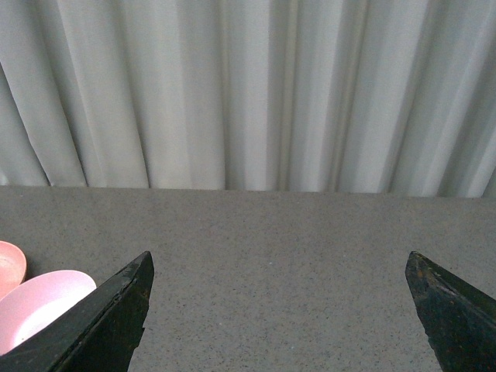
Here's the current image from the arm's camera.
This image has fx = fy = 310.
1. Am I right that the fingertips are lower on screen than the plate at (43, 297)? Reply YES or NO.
NO.
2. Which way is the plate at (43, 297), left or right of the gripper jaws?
Should be left.
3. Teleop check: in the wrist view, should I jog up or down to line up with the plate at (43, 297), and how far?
About 10.5 inches down.
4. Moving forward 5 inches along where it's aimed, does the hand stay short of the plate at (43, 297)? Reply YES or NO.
YES
